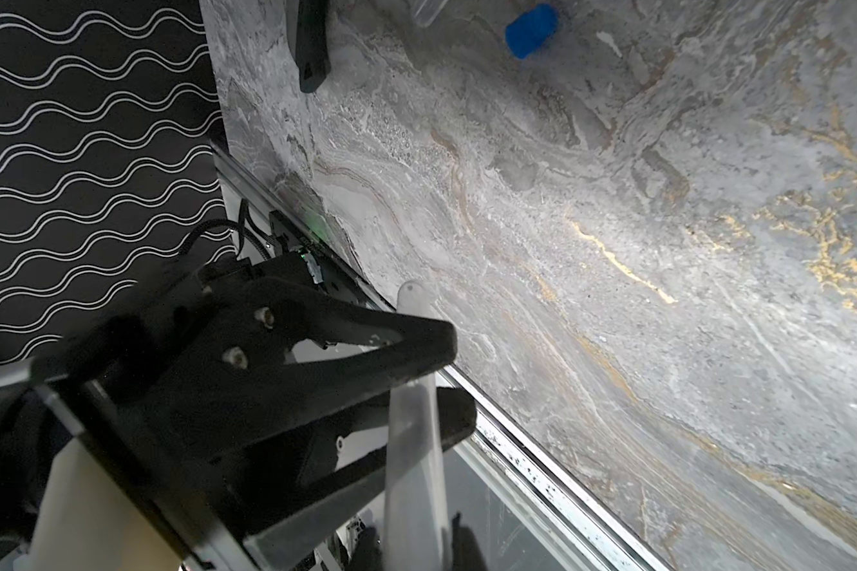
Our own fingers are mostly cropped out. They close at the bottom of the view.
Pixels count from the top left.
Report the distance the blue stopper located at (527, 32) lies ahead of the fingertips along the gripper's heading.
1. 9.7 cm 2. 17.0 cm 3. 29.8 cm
2.
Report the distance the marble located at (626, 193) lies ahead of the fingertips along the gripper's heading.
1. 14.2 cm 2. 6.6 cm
1.
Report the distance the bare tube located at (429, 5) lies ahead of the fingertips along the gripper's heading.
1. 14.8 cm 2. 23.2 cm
2.
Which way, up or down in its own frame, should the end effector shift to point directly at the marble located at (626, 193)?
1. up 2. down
1.
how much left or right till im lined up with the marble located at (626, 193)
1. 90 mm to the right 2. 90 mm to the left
1.
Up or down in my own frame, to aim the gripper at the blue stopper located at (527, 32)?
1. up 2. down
1.
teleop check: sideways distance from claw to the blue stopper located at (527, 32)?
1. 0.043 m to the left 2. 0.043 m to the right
2.
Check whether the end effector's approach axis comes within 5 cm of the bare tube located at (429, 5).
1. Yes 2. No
2.
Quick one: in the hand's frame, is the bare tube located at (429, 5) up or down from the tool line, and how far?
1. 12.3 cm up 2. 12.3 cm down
1.
